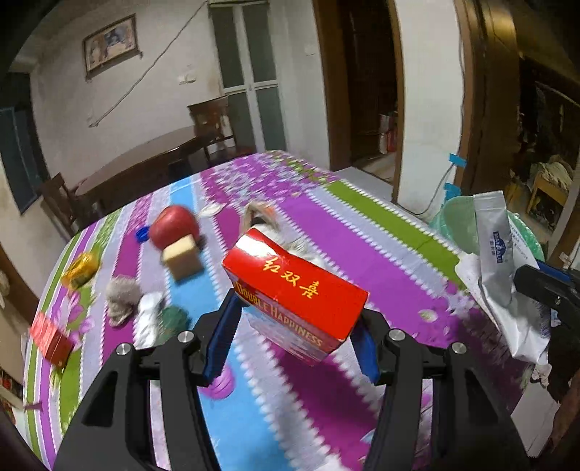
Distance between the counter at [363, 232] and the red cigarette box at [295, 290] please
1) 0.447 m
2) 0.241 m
2
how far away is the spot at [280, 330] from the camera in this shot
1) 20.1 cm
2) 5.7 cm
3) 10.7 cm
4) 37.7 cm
3
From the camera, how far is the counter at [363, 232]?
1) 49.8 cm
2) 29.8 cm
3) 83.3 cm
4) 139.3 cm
2
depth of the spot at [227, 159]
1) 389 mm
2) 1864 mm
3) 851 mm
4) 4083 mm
2
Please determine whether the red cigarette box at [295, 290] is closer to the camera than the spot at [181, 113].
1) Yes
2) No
1
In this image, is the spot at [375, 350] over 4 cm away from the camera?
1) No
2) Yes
2
